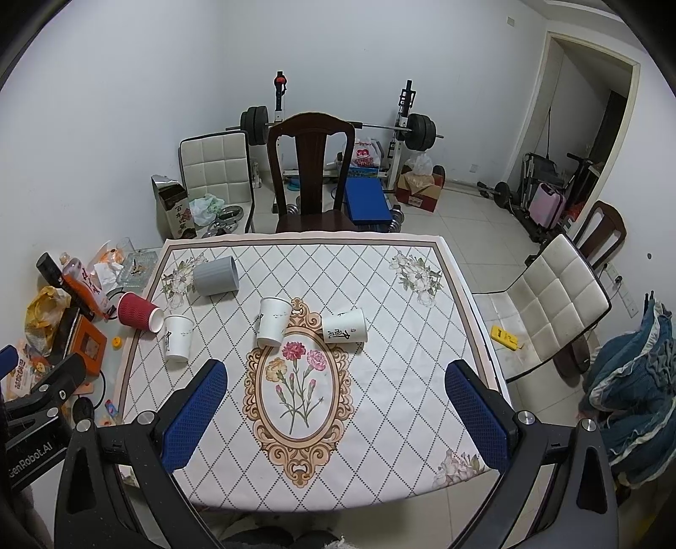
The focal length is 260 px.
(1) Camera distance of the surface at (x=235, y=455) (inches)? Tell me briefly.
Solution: 14.1 inches, roughly.
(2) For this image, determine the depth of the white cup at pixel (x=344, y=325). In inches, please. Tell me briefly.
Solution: 19.5 inches.
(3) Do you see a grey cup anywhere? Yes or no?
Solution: Yes.
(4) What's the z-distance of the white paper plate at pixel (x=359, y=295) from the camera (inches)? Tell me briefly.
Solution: I don't see a white paper plate.
